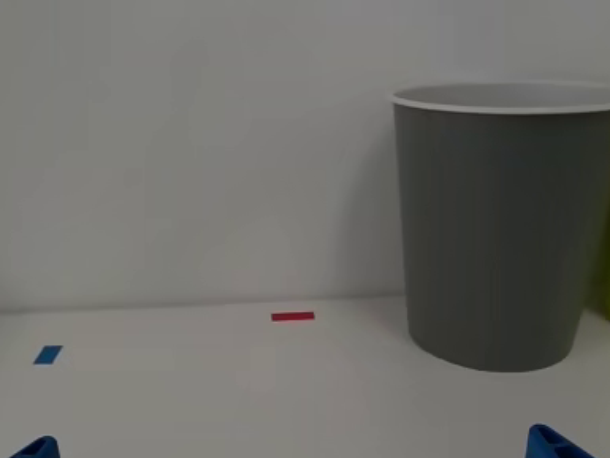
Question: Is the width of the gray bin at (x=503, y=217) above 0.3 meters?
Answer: No.

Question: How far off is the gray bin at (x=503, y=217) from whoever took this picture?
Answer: About 0.482 meters.

